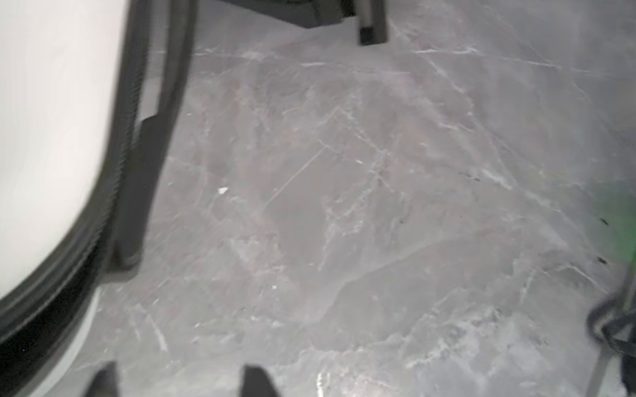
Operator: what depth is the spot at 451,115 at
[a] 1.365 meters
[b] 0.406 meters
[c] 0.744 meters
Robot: b
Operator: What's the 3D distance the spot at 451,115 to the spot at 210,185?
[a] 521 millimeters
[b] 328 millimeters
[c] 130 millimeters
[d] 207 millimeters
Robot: d
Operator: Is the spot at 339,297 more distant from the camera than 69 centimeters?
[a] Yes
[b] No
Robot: b
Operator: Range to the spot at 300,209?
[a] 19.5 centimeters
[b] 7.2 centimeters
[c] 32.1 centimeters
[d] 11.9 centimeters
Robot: c
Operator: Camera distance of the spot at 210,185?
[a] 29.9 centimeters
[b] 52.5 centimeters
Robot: a
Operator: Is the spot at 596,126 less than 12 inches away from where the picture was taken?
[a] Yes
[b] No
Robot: b
